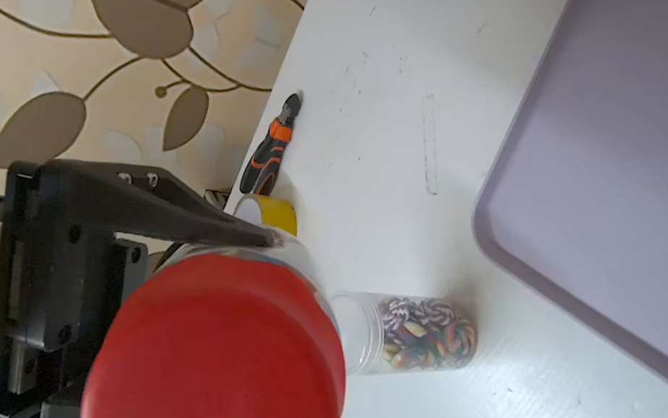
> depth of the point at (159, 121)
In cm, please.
roughly 72.6 centimeters
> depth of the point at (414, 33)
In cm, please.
roughly 48.7 centimeters
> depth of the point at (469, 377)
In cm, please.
roughly 39.4 centimeters
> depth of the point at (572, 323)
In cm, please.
roughly 34.1 centimeters
